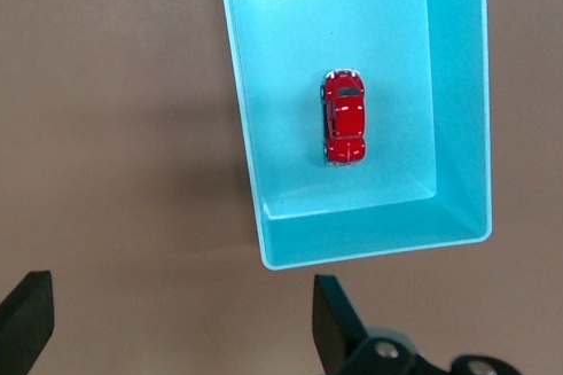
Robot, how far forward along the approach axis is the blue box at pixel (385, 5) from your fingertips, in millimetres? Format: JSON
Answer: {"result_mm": 359}
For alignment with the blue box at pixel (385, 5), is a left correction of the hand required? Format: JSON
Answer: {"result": false}
